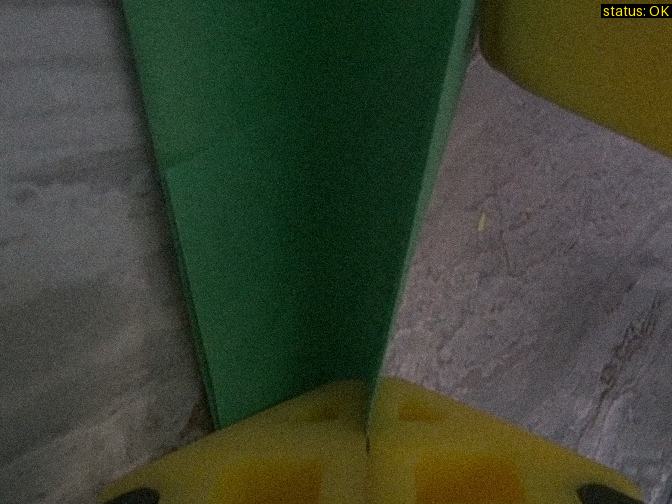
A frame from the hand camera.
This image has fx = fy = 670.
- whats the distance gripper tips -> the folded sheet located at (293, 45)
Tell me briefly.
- Around 5.2 centimeters, I'd say.
